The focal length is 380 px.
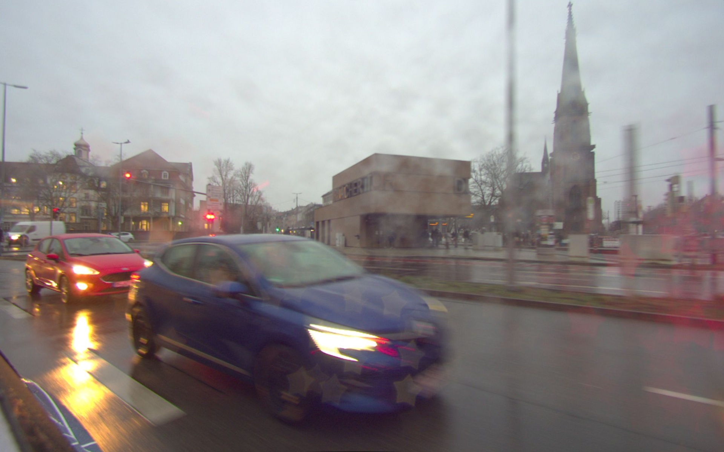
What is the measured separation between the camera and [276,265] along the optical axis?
4.48m

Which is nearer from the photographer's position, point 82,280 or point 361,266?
point 361,266

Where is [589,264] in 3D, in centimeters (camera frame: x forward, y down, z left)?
(1654, 171, -1026)

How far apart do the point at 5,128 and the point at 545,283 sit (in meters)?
36.6

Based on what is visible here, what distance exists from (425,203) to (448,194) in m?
2.25

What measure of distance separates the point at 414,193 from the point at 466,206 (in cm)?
507

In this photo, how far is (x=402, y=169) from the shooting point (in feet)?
101

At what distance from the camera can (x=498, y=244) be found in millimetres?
29033

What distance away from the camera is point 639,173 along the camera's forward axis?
21.8 feet

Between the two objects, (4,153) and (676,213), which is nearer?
(676,213)

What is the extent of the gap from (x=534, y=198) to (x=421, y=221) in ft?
170

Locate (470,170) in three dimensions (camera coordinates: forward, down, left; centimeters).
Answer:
(3282, -465, -997)

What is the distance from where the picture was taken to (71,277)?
7.67 metres

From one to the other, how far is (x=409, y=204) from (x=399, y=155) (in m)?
3.94

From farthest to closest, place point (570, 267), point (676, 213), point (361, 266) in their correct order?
1. point (676, 213)
2. point (570, 267)
3. point (361, 266)

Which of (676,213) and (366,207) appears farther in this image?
(366,207)

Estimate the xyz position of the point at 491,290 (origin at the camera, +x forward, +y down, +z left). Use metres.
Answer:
(8.43, 1.43, -3.03)

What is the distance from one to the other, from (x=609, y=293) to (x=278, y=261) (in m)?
7.63

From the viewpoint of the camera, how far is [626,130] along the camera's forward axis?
23.9 feet

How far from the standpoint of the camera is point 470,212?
32.7 m

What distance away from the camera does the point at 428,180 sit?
31.4 m

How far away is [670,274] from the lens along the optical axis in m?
16.2

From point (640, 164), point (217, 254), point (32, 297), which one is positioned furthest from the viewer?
point (32, 297)
